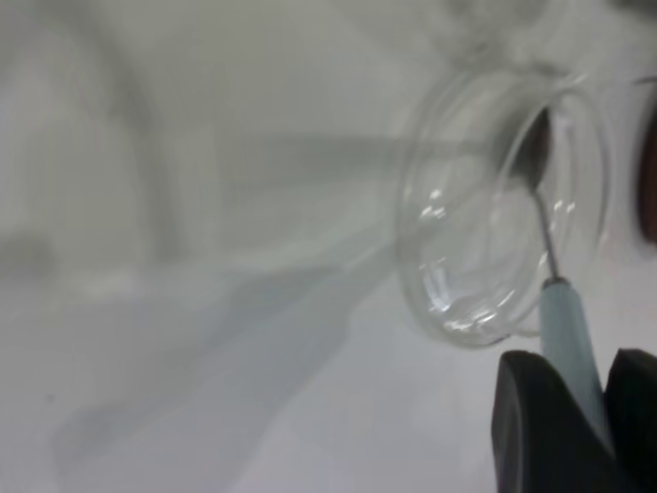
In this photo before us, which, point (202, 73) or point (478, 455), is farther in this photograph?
point (478, 455)

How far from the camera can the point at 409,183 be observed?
0.179 meters

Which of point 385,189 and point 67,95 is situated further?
point 385,189

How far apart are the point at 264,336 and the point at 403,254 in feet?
0.169

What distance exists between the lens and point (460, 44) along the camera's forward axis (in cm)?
18.1

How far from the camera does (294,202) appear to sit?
0.151 meters

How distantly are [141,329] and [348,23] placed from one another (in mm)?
86

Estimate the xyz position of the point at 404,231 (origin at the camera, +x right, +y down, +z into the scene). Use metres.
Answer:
(0.020, -0.006, 0.181)

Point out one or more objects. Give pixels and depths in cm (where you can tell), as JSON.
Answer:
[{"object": "cup lid", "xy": [481, 227], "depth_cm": 20.7}, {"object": "blue spoon", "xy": [565, 319]}]

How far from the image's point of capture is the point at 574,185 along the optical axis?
0.244 metres

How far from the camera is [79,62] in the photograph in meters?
0.112

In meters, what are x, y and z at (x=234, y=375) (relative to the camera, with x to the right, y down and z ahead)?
(-0.024, 0.029, 0.150)

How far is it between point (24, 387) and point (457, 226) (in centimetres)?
12.9

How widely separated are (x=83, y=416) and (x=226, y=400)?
0.034 meters

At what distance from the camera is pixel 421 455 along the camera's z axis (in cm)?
21.0

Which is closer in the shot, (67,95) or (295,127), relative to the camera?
(67,95)

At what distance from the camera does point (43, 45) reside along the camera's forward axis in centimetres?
10.8

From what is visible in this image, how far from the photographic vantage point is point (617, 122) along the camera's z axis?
10.20 inches
